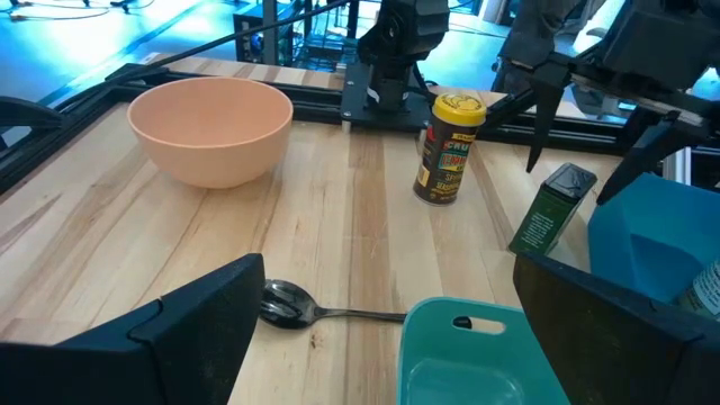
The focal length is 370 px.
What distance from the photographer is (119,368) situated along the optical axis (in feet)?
0.167

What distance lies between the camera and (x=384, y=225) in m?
0.361

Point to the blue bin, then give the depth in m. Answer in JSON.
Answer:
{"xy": [651, 225], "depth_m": 0.384}

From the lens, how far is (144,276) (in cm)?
28.3

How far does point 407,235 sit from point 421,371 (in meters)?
0.138

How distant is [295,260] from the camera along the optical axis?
0.314 metres

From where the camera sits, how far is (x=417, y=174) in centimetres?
39.7

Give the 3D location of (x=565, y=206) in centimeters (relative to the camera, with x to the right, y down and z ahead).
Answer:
(16.6, 0.0, 29.6)

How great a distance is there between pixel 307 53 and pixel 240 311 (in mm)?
2898

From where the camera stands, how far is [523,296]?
4.08 inches

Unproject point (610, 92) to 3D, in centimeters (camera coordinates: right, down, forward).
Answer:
(18.9, -8.6, 27.5)

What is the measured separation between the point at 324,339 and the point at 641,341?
222mm

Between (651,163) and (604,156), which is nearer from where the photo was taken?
(651,163)

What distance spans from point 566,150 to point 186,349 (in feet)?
1.872

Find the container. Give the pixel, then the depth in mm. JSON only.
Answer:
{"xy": [552, 208], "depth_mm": 303}

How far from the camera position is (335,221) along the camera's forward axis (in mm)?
357

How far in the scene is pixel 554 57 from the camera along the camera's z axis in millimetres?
279

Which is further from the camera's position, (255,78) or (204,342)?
(255,78)

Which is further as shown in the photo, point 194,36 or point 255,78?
point 194,36
